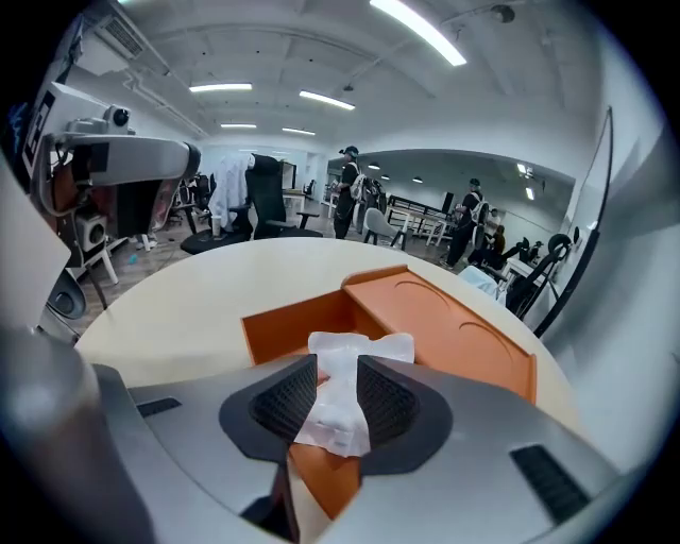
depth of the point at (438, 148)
2.28 metres from the camera.
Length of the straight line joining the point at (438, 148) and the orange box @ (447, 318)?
The distance is about 3.73 metres.
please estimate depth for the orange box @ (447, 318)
About 0.17 metres from the camera.
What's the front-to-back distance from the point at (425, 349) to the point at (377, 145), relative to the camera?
by 3.52 metres
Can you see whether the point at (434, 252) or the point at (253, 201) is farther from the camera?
The point at (434, 252) is the more distant one.
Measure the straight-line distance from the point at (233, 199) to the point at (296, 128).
Straight line: 4.94 metres.
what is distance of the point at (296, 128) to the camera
4.00 metres from the camera.
